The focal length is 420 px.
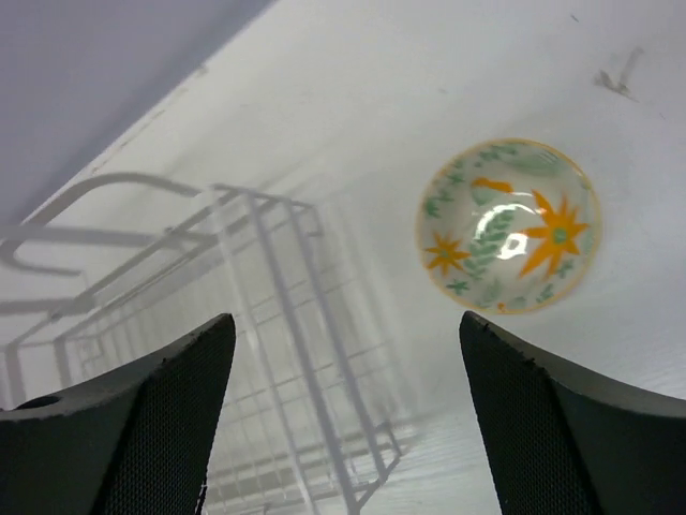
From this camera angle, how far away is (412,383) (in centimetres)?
38.4

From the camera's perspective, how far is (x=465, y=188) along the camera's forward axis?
0.328 metres

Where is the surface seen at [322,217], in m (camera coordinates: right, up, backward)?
(-0.031, 0.048, -0.437)

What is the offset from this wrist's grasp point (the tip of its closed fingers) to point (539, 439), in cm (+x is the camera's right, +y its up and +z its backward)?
(4.1, -1.9, 6.1)

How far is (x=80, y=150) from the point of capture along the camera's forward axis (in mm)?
600

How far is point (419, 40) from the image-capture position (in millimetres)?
401

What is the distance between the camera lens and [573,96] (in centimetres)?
33.7

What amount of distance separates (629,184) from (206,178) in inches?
17.25

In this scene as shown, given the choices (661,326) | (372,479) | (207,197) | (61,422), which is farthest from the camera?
(207,197)

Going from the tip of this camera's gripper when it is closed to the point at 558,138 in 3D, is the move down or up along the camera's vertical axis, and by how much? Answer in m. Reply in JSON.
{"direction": "up", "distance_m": 0.120}

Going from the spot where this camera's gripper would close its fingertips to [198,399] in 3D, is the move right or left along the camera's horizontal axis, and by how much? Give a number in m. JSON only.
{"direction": "left", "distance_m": 0.040}

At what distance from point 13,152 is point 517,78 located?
634 millimetres

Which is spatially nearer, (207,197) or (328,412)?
(328,412)

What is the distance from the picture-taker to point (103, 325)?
0.587 m

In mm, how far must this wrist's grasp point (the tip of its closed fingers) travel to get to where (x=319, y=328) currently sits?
287

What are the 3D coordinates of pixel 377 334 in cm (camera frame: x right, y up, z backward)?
(2.5, -6.6, -40.2)

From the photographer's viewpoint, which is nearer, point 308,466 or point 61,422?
point 61,422

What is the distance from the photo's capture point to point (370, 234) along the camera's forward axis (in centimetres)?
41.2

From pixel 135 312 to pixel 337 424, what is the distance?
323 mm

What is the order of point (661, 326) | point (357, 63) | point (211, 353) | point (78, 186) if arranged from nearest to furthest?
point (211, 353), point (661, 326), point (357, 63), point (78, 186)

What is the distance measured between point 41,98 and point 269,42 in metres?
0.281

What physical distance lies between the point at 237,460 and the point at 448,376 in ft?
0.862

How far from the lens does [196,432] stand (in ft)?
0.368

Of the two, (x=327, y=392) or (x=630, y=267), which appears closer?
(x=630, y=267)

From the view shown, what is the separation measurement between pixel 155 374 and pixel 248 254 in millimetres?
397

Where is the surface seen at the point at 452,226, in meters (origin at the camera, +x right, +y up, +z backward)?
(0.081, 0.030, -0.340)

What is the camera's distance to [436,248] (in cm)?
32.7
